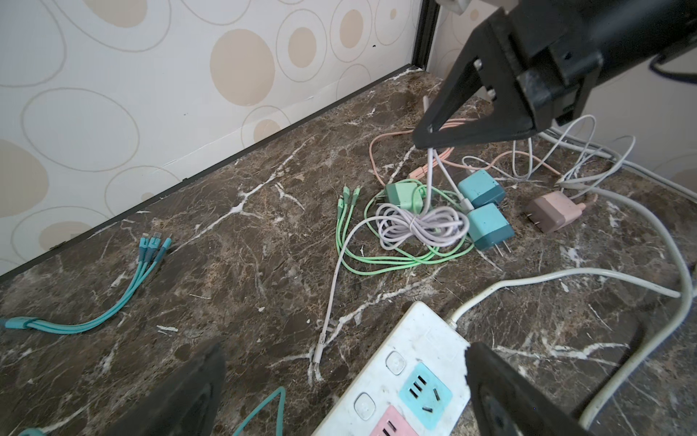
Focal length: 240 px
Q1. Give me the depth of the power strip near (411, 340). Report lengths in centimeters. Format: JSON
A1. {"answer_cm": 23.0}

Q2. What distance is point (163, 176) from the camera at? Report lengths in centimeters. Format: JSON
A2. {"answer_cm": 40.2}

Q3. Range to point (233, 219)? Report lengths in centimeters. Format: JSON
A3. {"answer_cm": 35.0}

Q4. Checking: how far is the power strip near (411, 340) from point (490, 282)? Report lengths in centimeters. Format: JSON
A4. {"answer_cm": 13.0}

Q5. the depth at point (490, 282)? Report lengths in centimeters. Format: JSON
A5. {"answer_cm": 28.9}

